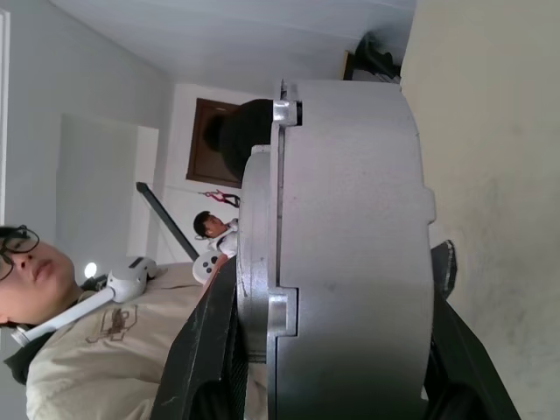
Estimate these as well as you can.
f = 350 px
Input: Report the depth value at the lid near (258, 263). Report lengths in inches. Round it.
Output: 3 inches.
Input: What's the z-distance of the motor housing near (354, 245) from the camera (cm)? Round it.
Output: 6 centimetres.
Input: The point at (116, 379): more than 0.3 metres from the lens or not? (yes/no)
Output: Yes.
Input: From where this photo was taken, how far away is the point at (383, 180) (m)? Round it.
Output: 0.06 metres.
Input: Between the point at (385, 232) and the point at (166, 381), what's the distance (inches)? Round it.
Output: 2 inches.
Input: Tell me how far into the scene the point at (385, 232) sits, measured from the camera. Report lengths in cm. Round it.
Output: 6 centimetres.
